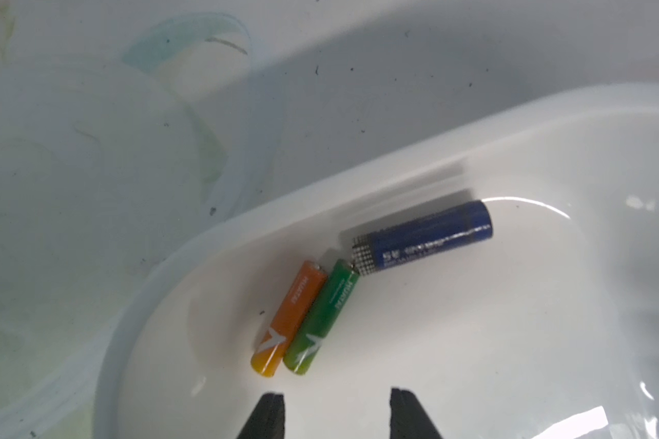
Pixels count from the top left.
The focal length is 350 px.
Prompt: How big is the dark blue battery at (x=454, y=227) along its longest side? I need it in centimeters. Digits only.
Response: 4.9

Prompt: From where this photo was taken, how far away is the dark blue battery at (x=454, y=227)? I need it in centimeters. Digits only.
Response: 11.5

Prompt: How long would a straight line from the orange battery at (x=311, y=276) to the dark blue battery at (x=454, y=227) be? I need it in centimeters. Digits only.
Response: 5.3

